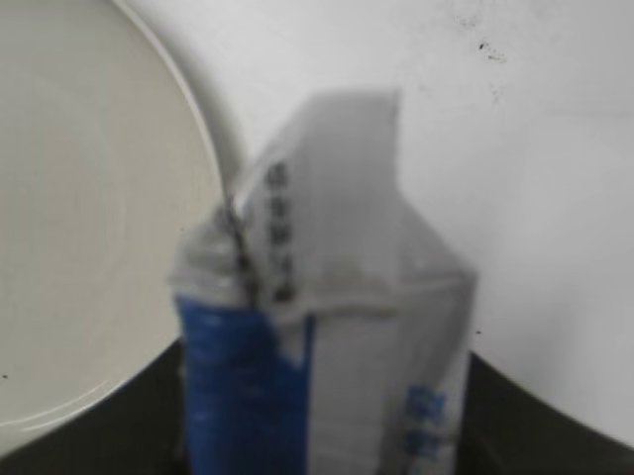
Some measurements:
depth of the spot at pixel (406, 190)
It's about 18 centimetres away.
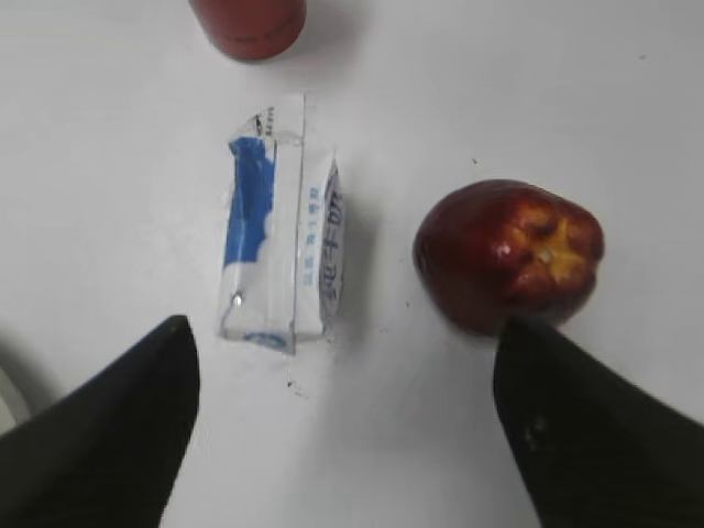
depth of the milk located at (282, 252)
It's about 15 centimetres away.
